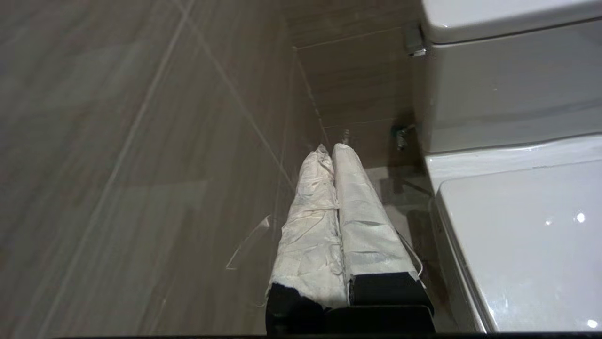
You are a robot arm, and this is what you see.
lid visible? yes
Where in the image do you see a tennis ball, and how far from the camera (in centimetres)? I can't answer that: there isn't a tennis ball in the photo.
